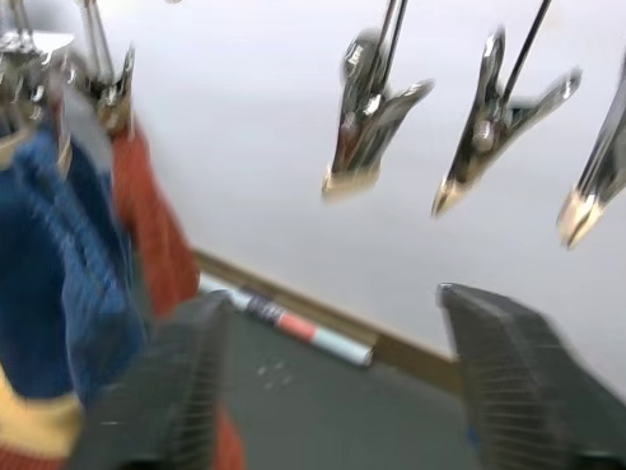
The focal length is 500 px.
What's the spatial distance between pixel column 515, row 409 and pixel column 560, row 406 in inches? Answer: 0.3
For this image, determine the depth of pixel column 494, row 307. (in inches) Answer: 3.4
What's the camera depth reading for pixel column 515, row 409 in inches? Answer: 2.8
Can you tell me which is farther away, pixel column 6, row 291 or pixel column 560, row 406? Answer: pixel column 6, row 291
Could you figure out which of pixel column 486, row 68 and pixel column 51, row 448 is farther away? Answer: pixel column 51, row 448
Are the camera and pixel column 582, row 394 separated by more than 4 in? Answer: no
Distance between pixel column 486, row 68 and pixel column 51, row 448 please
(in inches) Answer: 11.6
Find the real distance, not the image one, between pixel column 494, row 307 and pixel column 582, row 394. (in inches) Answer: 0.9
